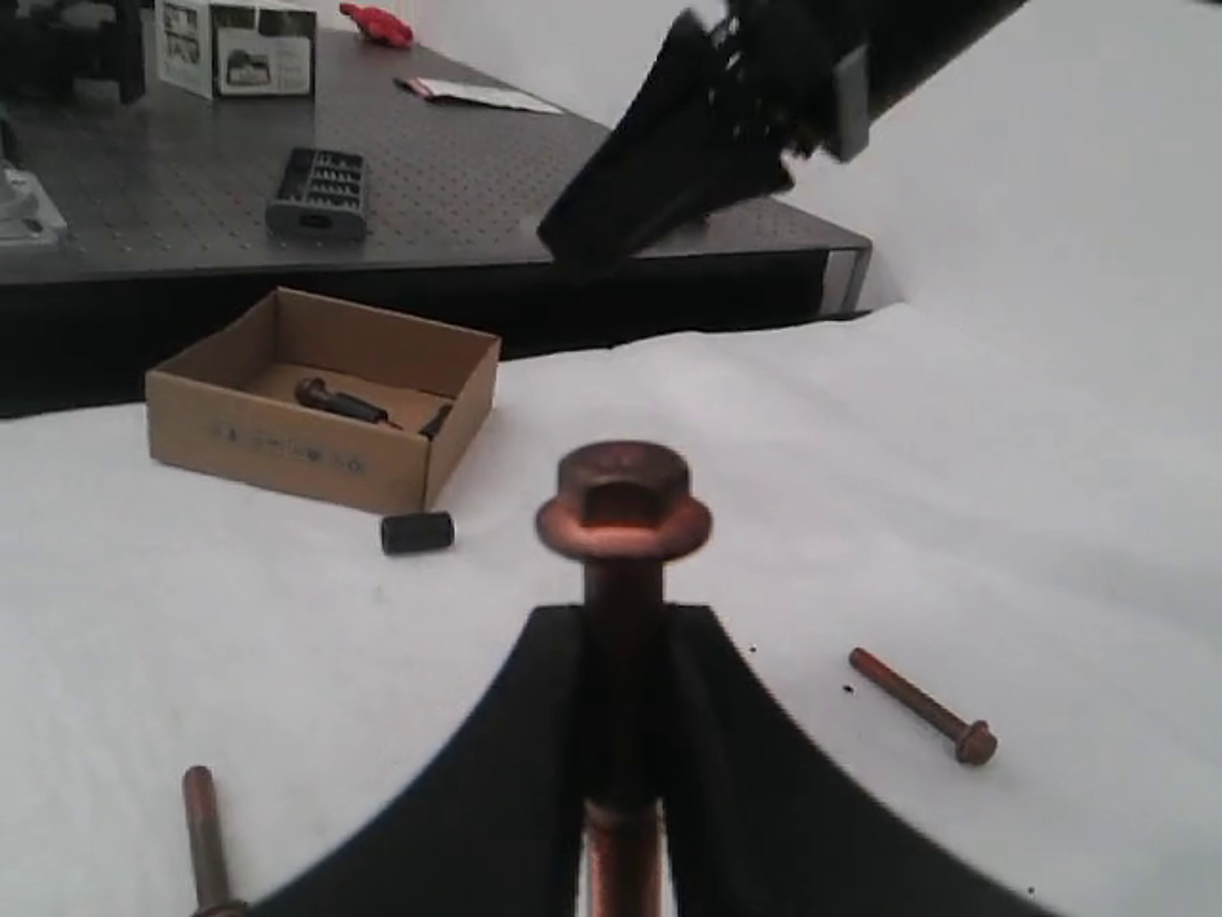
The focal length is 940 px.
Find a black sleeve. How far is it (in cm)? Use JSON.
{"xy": [417, 532], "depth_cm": 45.1}
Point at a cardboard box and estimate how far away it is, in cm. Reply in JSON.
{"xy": [287, 446], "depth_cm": 46.9}
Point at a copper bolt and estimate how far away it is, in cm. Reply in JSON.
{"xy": [623, 520], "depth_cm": 10.0}
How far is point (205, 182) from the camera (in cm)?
72.8
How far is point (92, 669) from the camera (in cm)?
36.0
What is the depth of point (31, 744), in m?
0.326
